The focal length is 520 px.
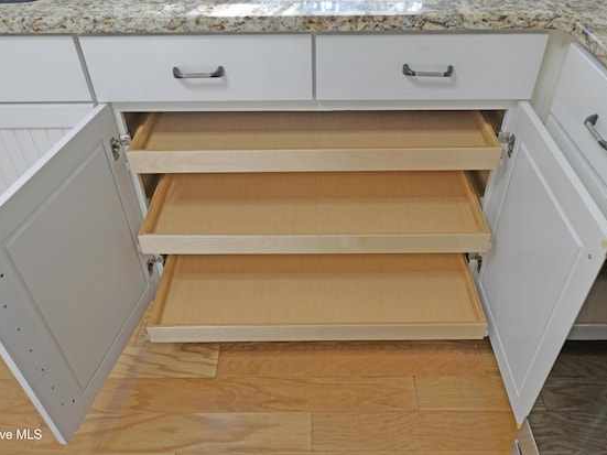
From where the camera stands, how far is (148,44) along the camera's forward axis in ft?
3.43

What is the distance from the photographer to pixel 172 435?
1282 mm

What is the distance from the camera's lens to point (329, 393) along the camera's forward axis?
137 centimetres

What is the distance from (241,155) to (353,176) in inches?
16.6

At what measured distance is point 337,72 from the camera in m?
1.08

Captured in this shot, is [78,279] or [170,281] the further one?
[170,281]

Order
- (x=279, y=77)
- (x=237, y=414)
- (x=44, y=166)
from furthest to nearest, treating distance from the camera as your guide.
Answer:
(x=237, y=414)
(x=279, y=77)
(x=44, y=166)

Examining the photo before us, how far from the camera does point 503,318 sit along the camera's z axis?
1234mm

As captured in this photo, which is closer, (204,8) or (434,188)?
(204,8)

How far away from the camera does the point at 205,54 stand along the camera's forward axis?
1057mm

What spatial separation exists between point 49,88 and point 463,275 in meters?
1.12

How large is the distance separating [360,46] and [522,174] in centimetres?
43

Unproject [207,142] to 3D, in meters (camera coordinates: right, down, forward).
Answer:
(-0.23, -0.20, 1.23)

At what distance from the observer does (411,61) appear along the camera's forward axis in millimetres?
1066

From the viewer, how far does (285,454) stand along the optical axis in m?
1.25

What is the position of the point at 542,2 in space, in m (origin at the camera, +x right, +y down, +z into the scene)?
(0.48, -0.45, 1.05)

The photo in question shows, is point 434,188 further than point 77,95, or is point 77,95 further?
point 434,188

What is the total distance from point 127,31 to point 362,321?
0.86 m

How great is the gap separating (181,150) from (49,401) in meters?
0.57

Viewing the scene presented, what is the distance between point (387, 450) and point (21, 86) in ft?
3.85

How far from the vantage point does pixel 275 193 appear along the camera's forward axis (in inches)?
55.0

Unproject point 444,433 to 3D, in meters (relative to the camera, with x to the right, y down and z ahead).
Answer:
(0.35, 0.51, 1.28)

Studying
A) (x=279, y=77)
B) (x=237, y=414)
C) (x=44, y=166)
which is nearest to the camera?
(x=44, y=166)
